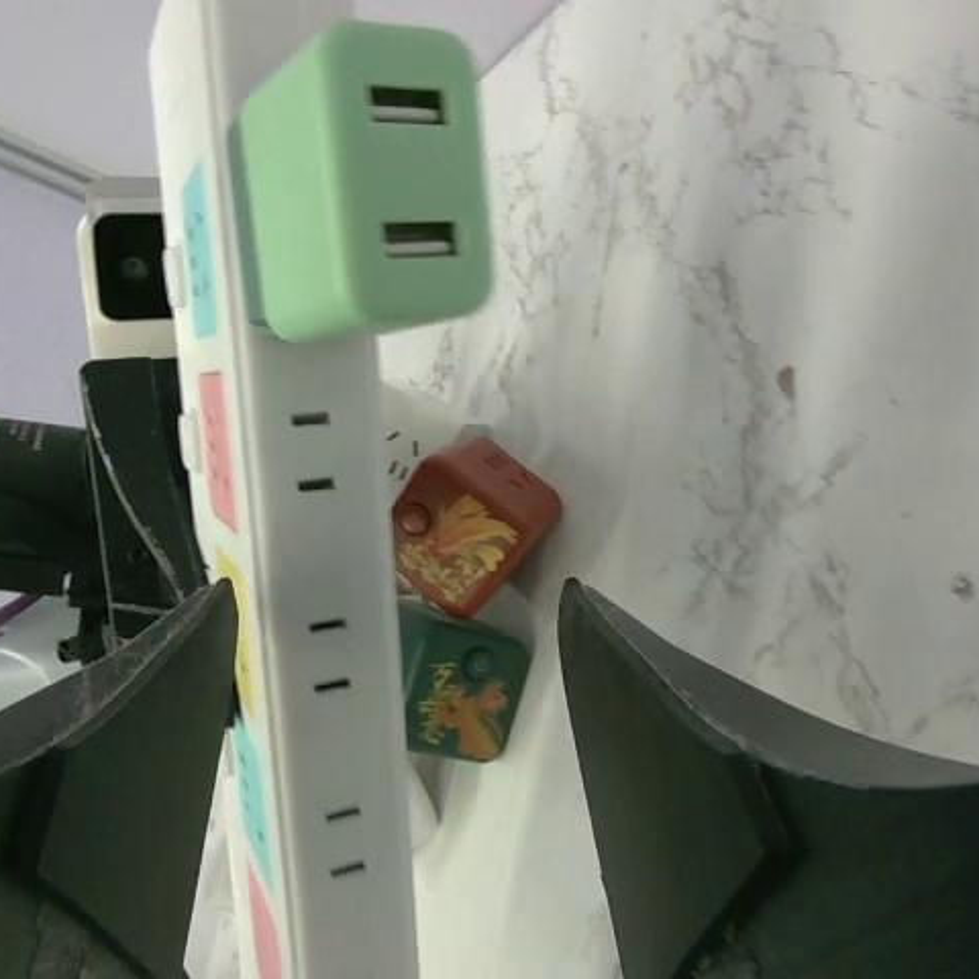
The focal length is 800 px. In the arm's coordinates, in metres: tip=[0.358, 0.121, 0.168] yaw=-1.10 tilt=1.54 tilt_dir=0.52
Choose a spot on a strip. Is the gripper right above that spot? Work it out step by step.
Strip: pixel (300, 592)
Going straight down, the gripper lands at: (875, 750)
Offset right in the picture ≈ -0.016 m
Offset up in the picture ≈ 0.006 m
Picture right, in the arm's axes = (cos(yaw), sin(yaw)) = (cos(-1.10), sin(-1.10)) = (0.454, -0.891)
Picture up, in the arm's axes = (-sin(yaw), cos(yaw)) = (0.891, 0.454)
Move = offset right × picture right + offset up × picture up = -0.016 × (0.454, -0.891) + 0.006 × (0.891, 0.454) = (-0.002, 0.017) m
Goal = tip + move = (0.358, 0.121) + (-0.002, 0.017) = (0.356, 0.138) m
Length of the move = √((-0.002)² + 0.017²) = 0.017 m
Lined up (within 0.02 m)? 0.017 < 0.02, so yes
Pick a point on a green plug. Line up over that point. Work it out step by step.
Green plug: pixel (366, 174)
Going straight down, the gripper lands at: (875, 750)
Offset right in the picture ≈ 0.057 m, after correcting for the viewing angle (in raw pixels, the point is left of the landing spot)
Offset up in the picture ≈ 0.027 m
Picture right, in the arm's axes = (cos(yaw), sin(yaw)) = (cos(-1.10), sin(-1.10)) = (0.454, -0.891)
Picture up, in the arm's axes = (-sin(yaw), cos(yaw)) = (0.891, 0.454)
Move = offset right × picture right + offset up × picture up = 0.057 × (0.454, -0.891) + 0.027 × (0.891, 0.454) = (0.050, -0.039) m
Goal = tip + move = (0.358, 0.121) + (0.050, -0.039) = (0.408, 0.082) m
Length of the move = √(0.050² + (-0.039)²) = 0.063 m
Lined up before the move (within 0.02 m)? 0.063 ≥ 0.02, so no
